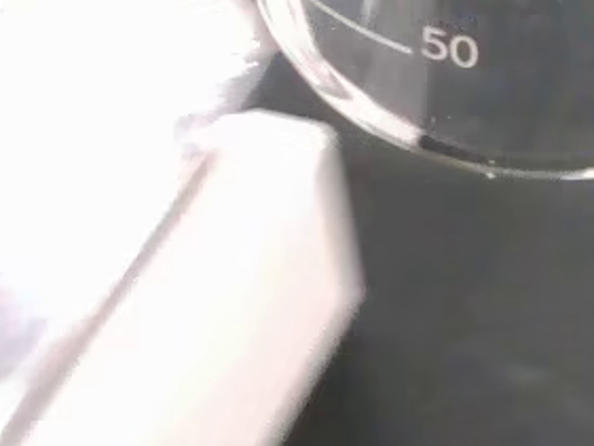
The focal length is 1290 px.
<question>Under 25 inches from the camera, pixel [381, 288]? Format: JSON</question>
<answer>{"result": true}</answer>
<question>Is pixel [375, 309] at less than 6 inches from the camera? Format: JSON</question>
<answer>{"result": false}</answer>
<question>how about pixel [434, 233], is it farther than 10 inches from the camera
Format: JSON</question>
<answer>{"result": true}</answer>
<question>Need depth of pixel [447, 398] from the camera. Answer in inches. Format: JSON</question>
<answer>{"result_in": 10.5}</answer>
